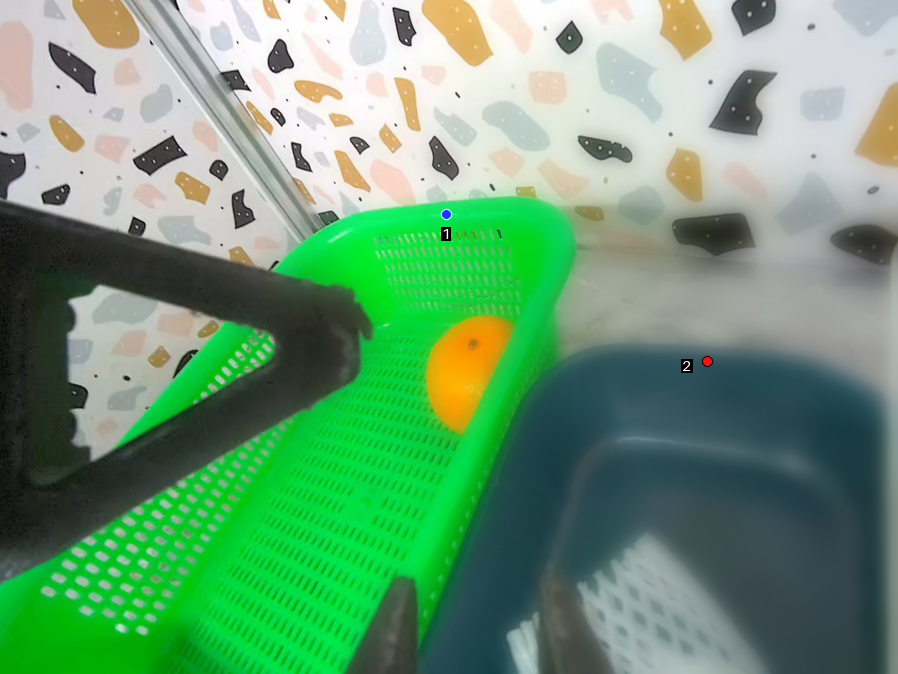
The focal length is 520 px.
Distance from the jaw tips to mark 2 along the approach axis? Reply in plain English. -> Roughly 148 mm ahead of the tips.
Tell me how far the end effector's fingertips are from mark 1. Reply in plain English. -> I'd put it at 304 mm.
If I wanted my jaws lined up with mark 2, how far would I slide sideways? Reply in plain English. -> From here, 108 mm to the right.
